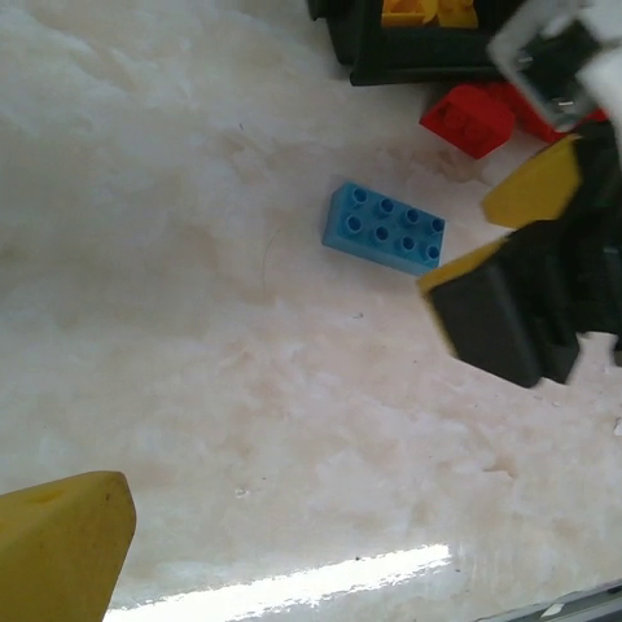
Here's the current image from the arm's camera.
Please estimate the real-world length of the eight-stud blue brick @ (x=375, y=227), taking its longest visible dimension.
=> Maybe 2.5 inches.
Grasp planning: width of the eight-stud blue brick @ (x=375, y=227)?
=> 1.3 inches or so.
Please tell me the depth of the eight-stud blue brick @ (x=375, y=227) as seen from the camera.
=> Approximately 10.5 inches.
